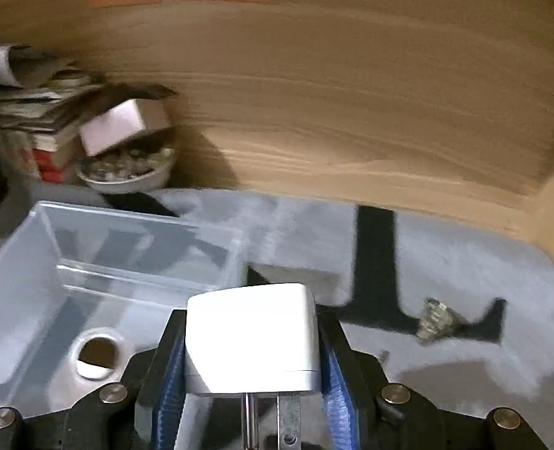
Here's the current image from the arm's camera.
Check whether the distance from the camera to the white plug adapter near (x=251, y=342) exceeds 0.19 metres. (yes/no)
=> No.
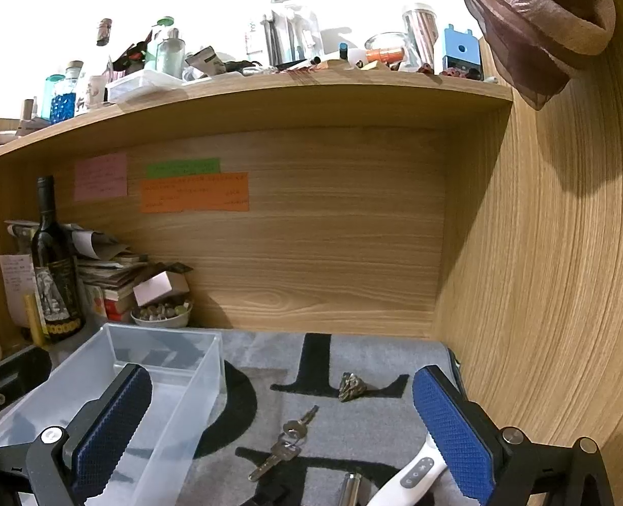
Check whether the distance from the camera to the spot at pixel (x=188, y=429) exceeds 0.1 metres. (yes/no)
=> Yes.
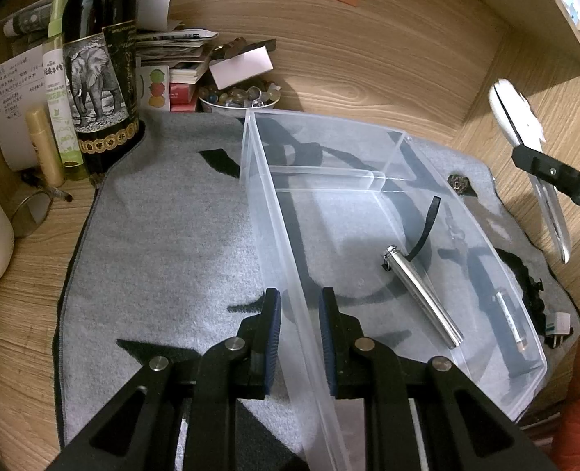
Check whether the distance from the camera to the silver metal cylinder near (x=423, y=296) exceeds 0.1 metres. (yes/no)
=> Yes.
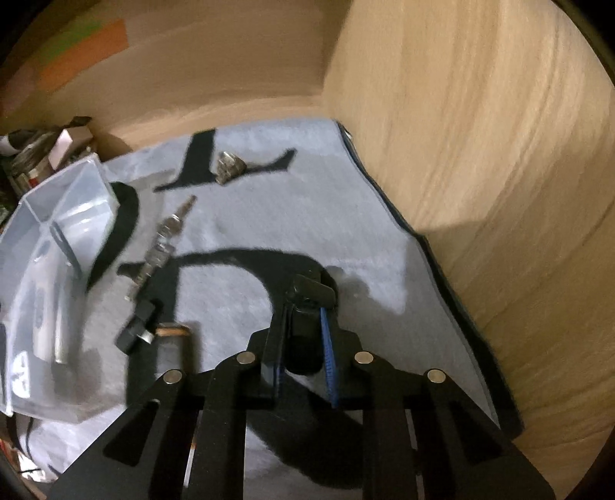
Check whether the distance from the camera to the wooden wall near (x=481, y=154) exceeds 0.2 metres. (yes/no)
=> No.
